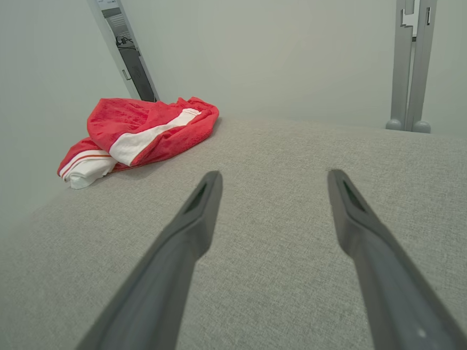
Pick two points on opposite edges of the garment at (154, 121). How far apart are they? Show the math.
Physical size ≈ 27.9 cm
Endpoints: (68, 151), (208, 103)
Size in pixels = √((208 - 68)² + (151 - 103)²) = 148 px
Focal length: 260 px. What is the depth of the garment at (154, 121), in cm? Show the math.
Distance = focal length · physical size / size in pixels = 260 · 27.9 / 148 = 49.0 cm
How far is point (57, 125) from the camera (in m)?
0.754
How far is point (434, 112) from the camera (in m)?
0.629
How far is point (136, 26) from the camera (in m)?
1.037
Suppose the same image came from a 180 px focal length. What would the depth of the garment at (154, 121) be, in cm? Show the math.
Distance = focal length · physical size / size in pixels = 180 · 27.9 / 148 = 33.9 cm
